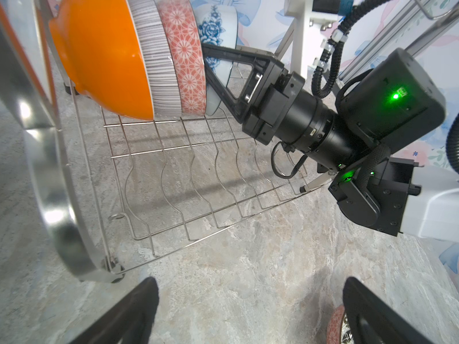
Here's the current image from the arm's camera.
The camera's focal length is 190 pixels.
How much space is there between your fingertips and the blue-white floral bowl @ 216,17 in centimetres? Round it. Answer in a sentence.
Distance from the claw tips to the blue-white floral bowl @ 216,17 is estimated at 23 centimeters.
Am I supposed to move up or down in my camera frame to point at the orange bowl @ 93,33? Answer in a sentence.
In the camera picture, the jaws need to travel toward the orange bowl @ 93,33 by going up.
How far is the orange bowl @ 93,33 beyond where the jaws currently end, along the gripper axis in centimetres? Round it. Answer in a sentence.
The approach depth from the fingertips to the orange bowl @ 93,33 is about 12 centimeters.
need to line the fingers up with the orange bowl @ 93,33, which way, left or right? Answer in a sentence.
Compared with the jaws, the orange bowl @ 93,33 is off to the left.
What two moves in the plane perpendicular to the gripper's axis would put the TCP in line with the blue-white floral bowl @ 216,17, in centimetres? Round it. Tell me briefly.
It's 3 centimeters to the left and 13 centimeters up.
